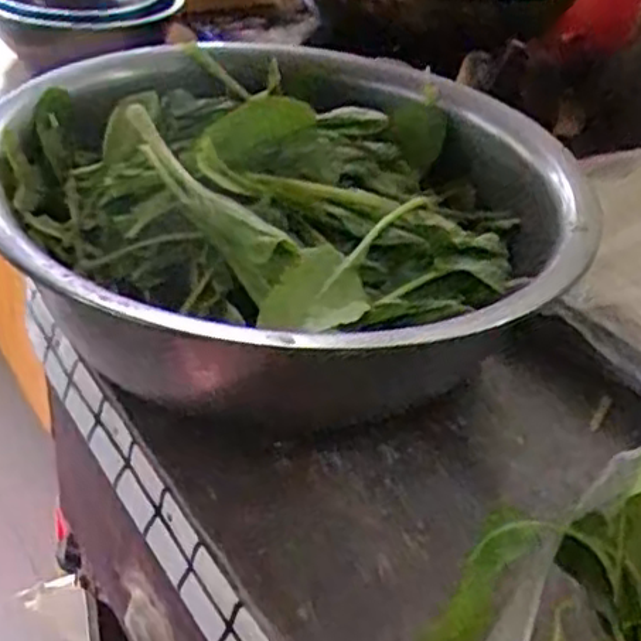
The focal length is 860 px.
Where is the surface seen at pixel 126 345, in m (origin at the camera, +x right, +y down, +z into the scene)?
(-0.098, 0.013, 0.433)

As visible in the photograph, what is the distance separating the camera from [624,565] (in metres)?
0.39

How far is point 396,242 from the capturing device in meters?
0.50

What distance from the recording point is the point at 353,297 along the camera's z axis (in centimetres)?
48.5

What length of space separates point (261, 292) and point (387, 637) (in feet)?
0.59

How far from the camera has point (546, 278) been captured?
1.536 ft

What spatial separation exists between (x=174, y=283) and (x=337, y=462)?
14.1cm

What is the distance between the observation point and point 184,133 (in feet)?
1.83

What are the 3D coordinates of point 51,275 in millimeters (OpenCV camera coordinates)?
(-129, -22, 409)

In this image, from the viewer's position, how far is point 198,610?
44.6 centimetres

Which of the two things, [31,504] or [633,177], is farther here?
[31,504]

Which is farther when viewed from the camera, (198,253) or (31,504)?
(31,504)

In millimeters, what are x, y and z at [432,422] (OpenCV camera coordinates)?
(66, 61, 515)

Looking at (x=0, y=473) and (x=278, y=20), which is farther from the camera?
(x=0, y=473)

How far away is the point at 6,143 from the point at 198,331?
8.66 inches

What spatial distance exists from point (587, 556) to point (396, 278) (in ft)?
0.61

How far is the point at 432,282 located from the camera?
499 millimetres

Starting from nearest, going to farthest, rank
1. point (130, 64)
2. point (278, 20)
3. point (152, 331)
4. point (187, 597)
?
point (152, 331), point (187, 597), point (130, 64), point (278, 20)

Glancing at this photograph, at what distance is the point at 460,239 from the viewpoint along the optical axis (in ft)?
1.75

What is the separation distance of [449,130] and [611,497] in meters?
0.34

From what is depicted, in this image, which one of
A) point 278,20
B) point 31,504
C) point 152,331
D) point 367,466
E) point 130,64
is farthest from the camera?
point 31,504

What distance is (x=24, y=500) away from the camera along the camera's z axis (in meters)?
1.60

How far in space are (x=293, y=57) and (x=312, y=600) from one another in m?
0.43
